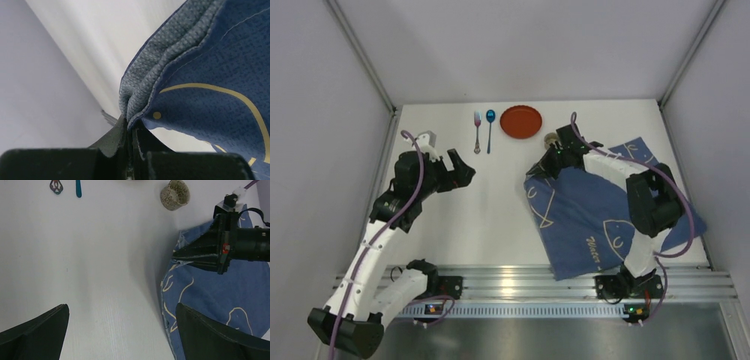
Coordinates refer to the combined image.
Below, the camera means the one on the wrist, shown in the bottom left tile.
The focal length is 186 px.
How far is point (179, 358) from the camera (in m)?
0.448
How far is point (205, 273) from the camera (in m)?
0.521
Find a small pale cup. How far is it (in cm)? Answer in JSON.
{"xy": [175, 194], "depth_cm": 50.6}
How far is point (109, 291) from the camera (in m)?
0.391
